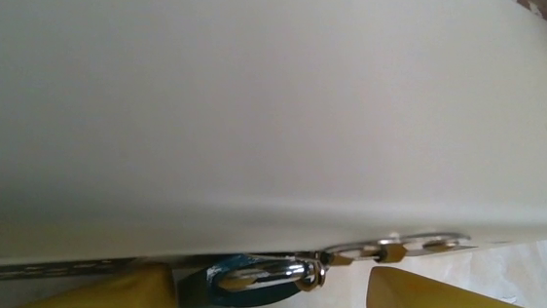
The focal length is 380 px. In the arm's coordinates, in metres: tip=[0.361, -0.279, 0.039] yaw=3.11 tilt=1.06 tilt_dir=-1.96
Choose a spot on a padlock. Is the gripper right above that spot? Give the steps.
Padlock: pixel (227, 287)
Going straight down, the gripper lands at: (271, 285)
Gap right in the image ≈ -0.012 m
Gap up in the image ≈ -0.001 m
Image right, in the arm's axes = (cos(yaw), sin(yaw)) = (cos(3.11), sin(3.11)) = (-1.000, 0.032)
Image up, in the arm's axes = (-sin(yaw), cos(yaw)) = (-0.032, -1.000)
Move = gap right · image right + gap up · image up = -0.012 · (-1.000, 0.032) + (-0.001) · (-0.032, -1.000) = (0.012, 0.001) m
Goal = tip + move = (0.361, -0.279) + (0.012, 0.001) = (0.373, -0.278) m
Distance to move = √(0.012² + 0.001²) = 0.012 m
Lined up (within 0.02 m)? 0.012 < 0.02, so yes
